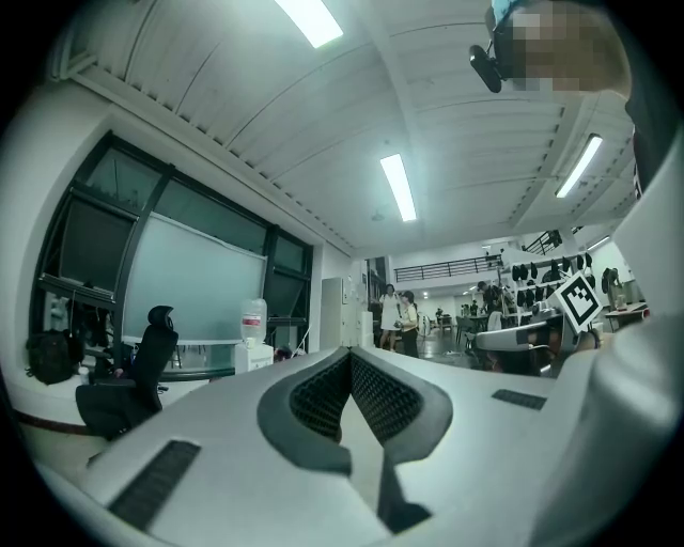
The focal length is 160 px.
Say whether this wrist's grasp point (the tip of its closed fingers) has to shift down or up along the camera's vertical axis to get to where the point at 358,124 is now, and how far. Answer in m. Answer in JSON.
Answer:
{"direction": "up", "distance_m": 1.433}

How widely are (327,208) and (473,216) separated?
8.473 ft

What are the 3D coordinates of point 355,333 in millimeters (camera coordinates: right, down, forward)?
(217, 1135, 2830)

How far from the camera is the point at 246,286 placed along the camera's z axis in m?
1.958

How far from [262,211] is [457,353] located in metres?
4.246

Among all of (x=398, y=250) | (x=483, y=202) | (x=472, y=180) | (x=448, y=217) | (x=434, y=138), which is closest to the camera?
(x=434, y=138)

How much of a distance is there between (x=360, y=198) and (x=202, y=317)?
253.7 cm

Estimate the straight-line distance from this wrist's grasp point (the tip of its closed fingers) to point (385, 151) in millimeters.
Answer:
1958

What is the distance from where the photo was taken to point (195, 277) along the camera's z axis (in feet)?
4.540

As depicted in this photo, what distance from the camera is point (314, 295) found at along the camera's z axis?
9.335 ft

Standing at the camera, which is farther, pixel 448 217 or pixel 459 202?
pixel 448 217

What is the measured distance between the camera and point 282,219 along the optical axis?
7.568 feet

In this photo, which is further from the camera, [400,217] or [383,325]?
[383,325]

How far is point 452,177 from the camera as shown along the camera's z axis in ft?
5.475

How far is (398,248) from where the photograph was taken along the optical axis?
355.5 cm

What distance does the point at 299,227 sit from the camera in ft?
8.314

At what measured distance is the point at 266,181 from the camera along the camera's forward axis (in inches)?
72.86

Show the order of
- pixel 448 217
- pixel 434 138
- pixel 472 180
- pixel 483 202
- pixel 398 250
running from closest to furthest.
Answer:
pixel 434 138 < pixel 472 180 < pixel 483 202 < pixel 448 217 < pixel 398 250

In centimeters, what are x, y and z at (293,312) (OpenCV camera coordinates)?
(-92.2, 75.4, 286.1)

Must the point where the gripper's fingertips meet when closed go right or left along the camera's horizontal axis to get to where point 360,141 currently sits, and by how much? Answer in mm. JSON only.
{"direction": "right", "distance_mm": 167}

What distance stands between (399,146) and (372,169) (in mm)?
416

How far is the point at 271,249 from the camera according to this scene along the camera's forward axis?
2.288 m

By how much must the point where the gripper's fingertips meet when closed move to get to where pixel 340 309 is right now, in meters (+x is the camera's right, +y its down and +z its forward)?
(-0.056, 0.547, 2.424)

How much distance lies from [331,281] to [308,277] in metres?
0.494

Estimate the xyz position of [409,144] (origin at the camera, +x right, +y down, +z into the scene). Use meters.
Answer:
(0.687, -1.318, 1.351)

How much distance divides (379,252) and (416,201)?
1.749 metres

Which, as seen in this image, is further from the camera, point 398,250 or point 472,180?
point 398,250
